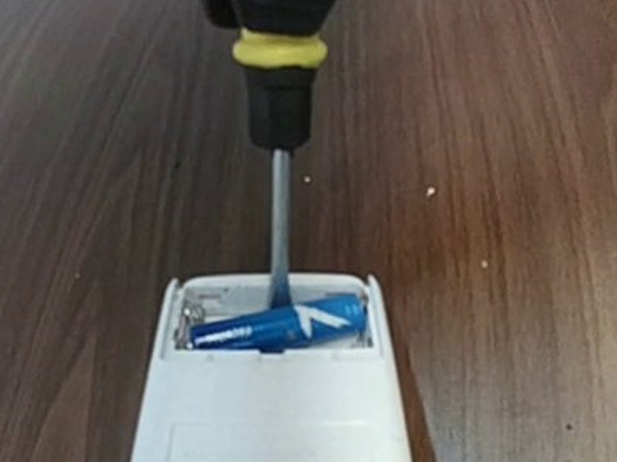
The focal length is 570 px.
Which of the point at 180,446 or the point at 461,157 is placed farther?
the point at 461,157

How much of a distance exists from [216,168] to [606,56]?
14.9 centimetres

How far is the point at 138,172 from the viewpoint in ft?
0.727

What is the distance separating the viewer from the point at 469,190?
16.5 centimetres

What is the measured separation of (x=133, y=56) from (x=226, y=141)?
0.107 metres

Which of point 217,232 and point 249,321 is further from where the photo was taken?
point 217,232

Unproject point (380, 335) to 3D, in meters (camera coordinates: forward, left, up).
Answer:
(0.124, -0.016, -0.023)

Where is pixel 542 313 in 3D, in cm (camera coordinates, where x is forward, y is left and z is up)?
(13.7, -6.1, -2.1)

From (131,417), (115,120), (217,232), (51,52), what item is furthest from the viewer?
(51,52)

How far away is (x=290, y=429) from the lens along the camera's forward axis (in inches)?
3.99

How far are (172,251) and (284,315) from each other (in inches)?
2.81

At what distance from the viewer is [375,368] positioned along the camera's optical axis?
0.114m

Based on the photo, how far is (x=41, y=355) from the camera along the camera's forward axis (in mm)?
185

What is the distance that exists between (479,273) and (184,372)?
0.084 m

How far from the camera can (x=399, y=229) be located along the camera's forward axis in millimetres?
166

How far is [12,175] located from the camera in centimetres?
26.0

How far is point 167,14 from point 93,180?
119 millimetres

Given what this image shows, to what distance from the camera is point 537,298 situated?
0.140 m

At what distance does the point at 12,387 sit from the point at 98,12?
255 millimetres

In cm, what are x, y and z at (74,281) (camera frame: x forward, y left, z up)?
(20.0, 8.8, -1.9)

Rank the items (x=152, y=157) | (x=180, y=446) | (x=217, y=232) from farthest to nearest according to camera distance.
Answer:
1. (x=152, y=157)
2. (x=217, y=232)
3. (x=180, y=446)

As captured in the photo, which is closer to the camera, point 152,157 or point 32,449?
point 32,449

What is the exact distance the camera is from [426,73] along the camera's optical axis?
0.199 metres
